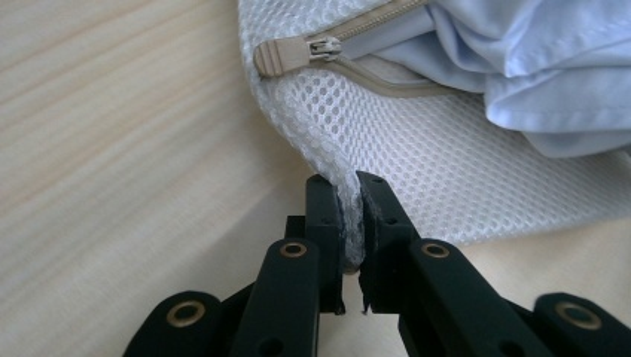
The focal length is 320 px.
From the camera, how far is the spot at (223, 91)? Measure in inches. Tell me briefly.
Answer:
The distance from the camera to the spot at (223, 91) is 5.4 inches.
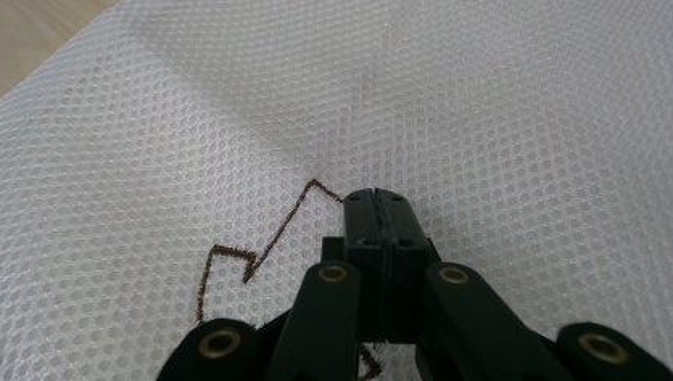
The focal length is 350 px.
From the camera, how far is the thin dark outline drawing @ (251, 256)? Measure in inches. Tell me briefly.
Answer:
The distance from the camera to the thin dark outline drawing @ (251, 256) is 5.1 inches.
